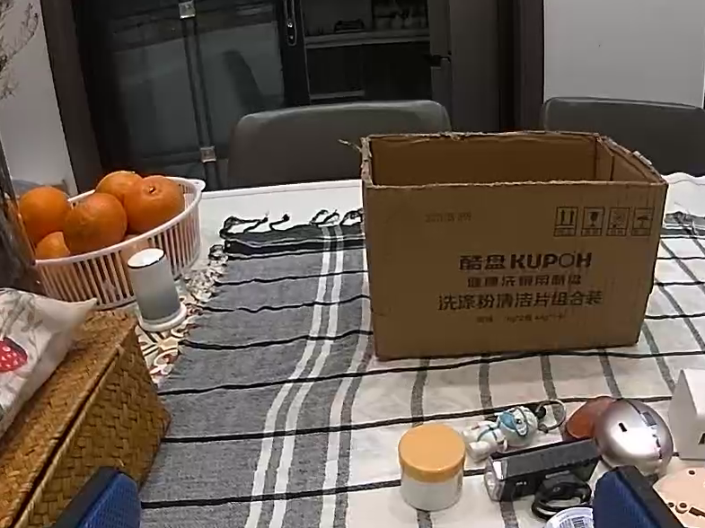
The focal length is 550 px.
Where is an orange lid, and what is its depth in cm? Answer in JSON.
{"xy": [434, 451], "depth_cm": 31.4}
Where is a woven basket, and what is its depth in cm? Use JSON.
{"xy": [100, 410], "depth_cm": 30.2}
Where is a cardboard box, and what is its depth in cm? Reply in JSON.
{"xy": [498, 241], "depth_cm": 38.7}
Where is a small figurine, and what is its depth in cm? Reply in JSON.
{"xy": [703, 499], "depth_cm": 26.0}
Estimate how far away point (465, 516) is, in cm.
31.5
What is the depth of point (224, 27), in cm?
153.2
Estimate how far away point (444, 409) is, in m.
0.398
